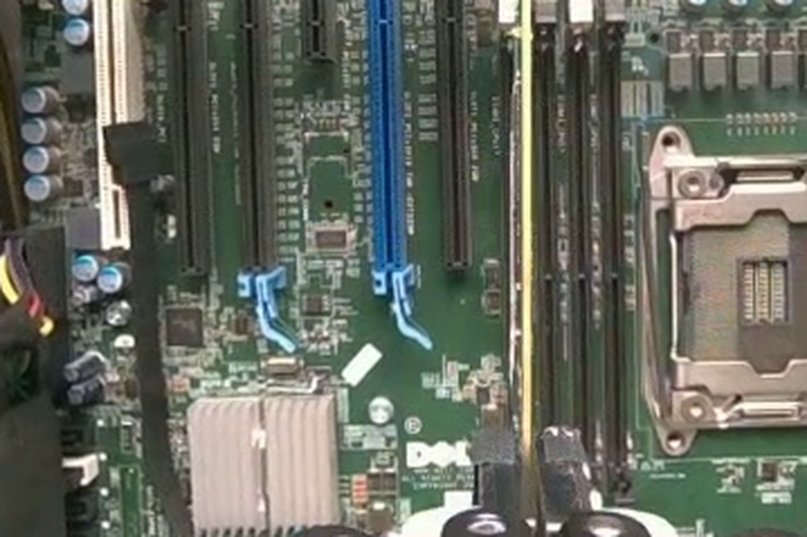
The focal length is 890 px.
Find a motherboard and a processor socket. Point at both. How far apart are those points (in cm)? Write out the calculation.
Motherboard: pixel (320, 216), depth ≈ 28.0 cm
Processor socket: pixel (760, 286), depth ≈ 27.6 cm
Offset across the image ≈ 14.0 cm
Depth offset = 28.0 − 27.6 = 0.4 cm
Total distance = √(offset across the image² + depth offset²) = √(14.0² + 0.4²) = 14.0 cm
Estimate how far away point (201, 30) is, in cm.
27.4
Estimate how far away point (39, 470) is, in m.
0.247
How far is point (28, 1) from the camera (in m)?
0.275
